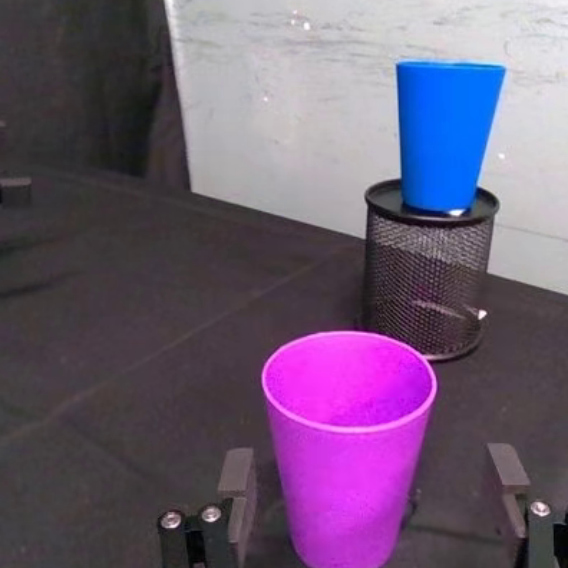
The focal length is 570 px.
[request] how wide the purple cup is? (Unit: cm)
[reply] 5.2
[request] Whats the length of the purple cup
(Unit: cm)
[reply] 9.4
